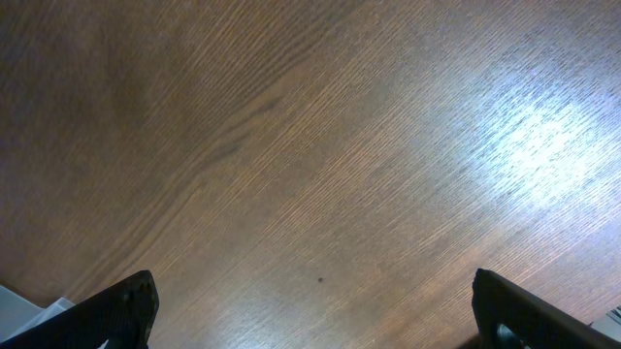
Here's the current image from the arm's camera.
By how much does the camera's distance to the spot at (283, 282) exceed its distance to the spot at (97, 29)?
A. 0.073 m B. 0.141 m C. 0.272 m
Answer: A.
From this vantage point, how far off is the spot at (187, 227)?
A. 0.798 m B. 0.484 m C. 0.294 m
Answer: C.
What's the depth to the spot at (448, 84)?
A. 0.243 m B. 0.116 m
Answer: A.
